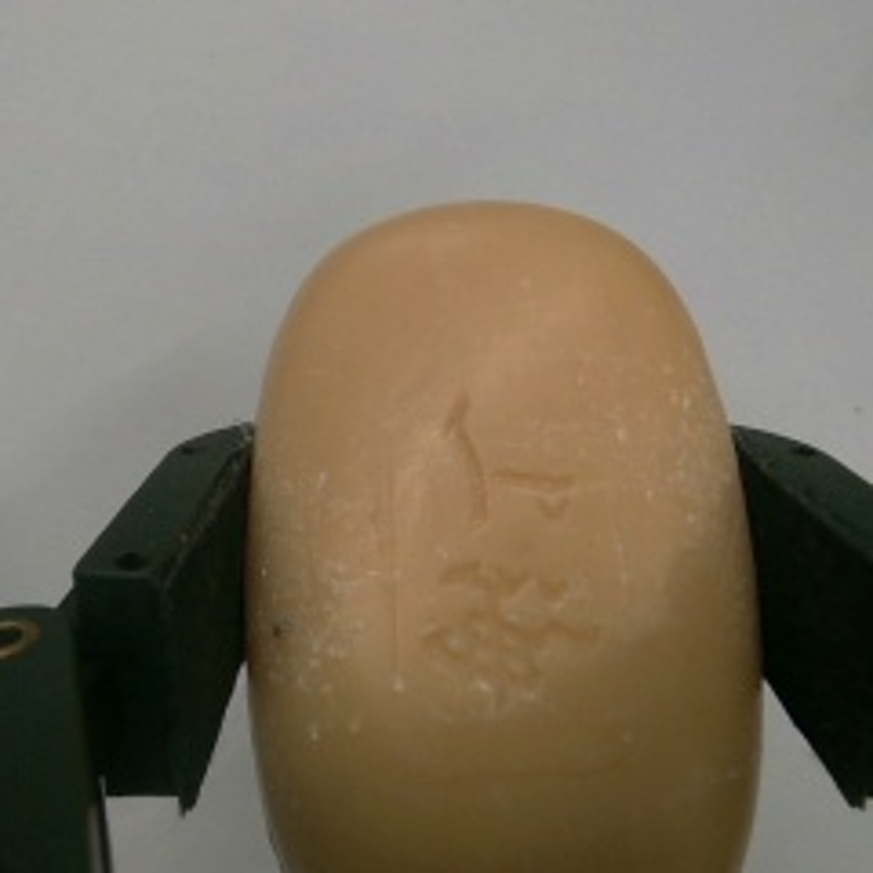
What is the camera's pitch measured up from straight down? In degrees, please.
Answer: Approximately 27°.
